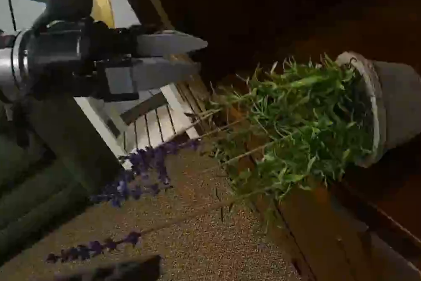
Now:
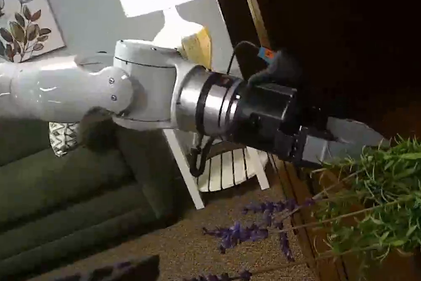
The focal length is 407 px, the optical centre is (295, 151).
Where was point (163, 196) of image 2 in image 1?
[89, 169]
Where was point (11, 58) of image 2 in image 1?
out of view
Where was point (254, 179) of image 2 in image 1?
[183, 133]
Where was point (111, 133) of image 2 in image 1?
[17, 118]
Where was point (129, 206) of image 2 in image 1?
[57, 188]
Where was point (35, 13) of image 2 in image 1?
out of view
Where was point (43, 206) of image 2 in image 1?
out of view
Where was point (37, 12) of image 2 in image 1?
out of view
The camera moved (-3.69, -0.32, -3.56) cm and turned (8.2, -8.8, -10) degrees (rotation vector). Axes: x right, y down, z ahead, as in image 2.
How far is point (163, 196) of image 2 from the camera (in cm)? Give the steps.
Same point in image 1: (89, 169)
Lens distortion: too large to triangulate
Depth ~ 214.2 cm
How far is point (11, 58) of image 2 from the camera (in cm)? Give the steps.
Same point in image 1: out of view, so can't triangulate
Depth ~ 249.2 cm
